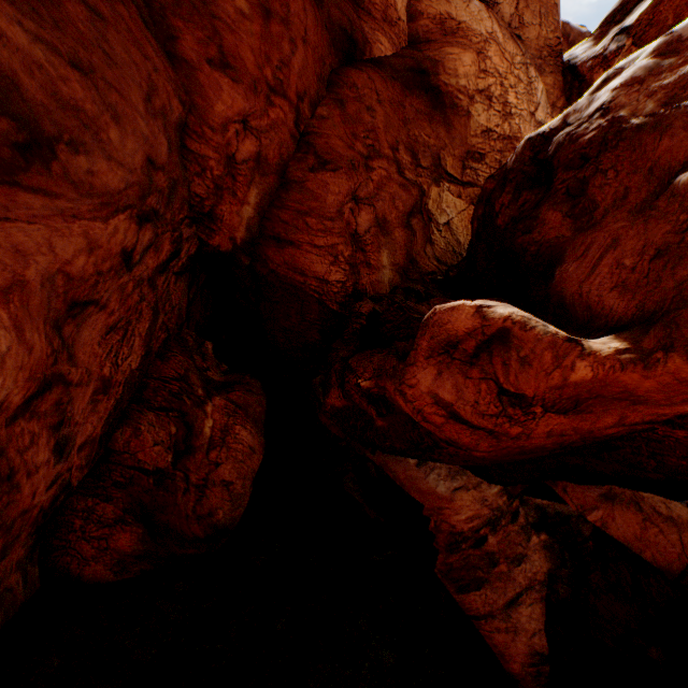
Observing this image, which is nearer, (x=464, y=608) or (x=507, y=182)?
(x=507, y=182)

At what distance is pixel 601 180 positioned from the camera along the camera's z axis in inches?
272

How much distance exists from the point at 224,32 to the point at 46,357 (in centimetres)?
1113

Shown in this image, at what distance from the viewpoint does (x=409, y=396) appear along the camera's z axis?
798 cm

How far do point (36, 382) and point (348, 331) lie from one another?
339 inches

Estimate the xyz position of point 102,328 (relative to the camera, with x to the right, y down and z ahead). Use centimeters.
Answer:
(-691, -45, 984)

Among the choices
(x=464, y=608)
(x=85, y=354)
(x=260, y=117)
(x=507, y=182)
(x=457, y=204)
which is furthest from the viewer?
(x=457, y=204)

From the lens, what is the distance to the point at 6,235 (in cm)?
734

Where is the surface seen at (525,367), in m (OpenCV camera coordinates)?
(3.33, 0.42, 6.32)

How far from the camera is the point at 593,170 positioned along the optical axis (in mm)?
7148

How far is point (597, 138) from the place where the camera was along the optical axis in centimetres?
721

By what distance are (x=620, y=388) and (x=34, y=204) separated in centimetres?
1218

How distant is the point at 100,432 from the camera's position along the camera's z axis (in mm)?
10945

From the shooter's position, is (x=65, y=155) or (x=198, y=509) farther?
(x=198, y=509)

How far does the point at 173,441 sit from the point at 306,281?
7754 mm

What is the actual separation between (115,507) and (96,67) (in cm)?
1230

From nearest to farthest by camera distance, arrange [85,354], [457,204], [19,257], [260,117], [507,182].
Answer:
[19,257], [85,354], [507,182], [260,117], [457,204]

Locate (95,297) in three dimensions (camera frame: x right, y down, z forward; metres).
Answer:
(-6.61, -1.24, 9.13)

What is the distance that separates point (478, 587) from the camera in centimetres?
1109

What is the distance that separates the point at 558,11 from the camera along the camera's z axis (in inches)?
813

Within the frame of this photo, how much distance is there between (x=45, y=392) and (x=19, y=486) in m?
2.29

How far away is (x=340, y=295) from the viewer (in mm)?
14250
